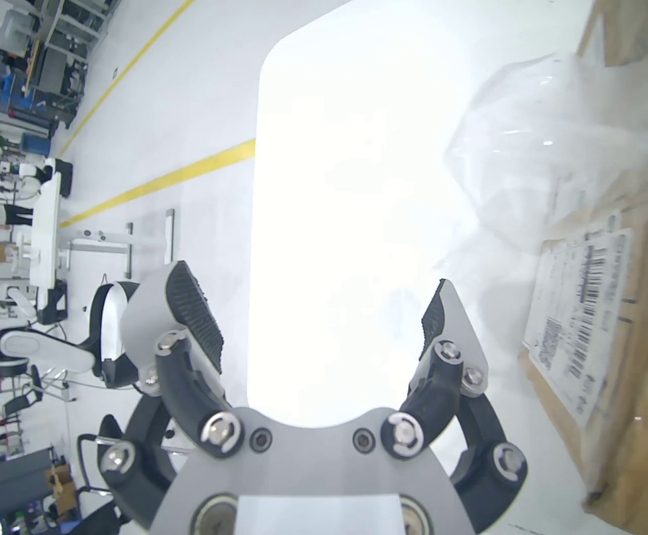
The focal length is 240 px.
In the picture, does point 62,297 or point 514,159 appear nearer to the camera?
point 514,159

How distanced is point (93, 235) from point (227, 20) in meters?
1.512

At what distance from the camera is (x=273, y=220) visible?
1.144 feet

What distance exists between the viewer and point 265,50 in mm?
1203

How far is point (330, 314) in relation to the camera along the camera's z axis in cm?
29.4

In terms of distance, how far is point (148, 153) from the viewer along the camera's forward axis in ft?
6.012

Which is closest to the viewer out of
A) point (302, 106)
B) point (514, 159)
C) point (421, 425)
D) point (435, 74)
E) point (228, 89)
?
point (421, 425)

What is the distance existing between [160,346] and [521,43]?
35.0cm

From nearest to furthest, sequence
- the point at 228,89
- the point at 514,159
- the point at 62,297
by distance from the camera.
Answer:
1. the point at 514,159
2. the point at 228,89
3. the point at 62,297

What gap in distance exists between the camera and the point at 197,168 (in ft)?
4.801

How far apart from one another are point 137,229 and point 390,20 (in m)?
2.188

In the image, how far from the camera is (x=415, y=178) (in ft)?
0.802

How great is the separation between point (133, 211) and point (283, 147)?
7.054 feet

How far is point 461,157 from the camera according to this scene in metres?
0.222

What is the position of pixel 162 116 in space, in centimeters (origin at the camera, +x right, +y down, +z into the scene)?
(-114.4, -115.2, 173.7)

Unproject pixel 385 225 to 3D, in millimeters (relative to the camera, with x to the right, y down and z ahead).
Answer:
(76, -48, 260)

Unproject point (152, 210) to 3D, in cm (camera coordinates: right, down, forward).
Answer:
(-120.8, -44.1, 174.8)

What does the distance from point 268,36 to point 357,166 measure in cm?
146.8

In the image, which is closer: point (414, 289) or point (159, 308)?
point (159, 308)

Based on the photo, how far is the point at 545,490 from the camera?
0.175 m

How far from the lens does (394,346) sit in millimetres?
252

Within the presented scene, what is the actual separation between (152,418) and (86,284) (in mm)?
3438
